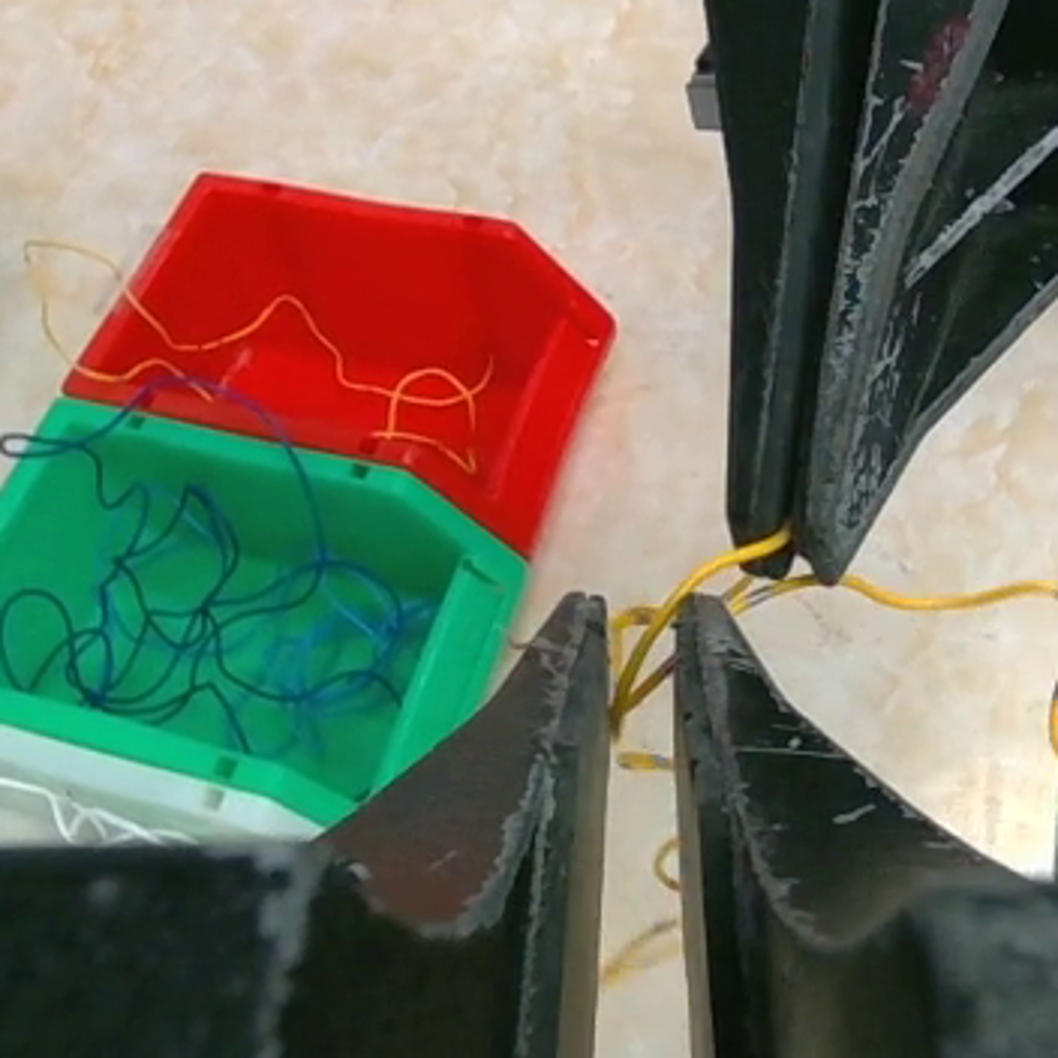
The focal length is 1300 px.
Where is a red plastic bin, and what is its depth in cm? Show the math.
Pixel: (428, 287)
Opposite edges: (144, 258), (578, 411)
Size in the image = √((578 − 144)² + (411 − 258)²) = 460 px
Physical size ≈ 18.3 cm
Depth = focal length × physical size ÷ size in the image = 1300 × 18.3 ÷ 460 = 51.7 cm
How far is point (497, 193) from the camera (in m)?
0.635
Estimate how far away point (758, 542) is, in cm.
15.4
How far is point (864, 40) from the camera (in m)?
0.150
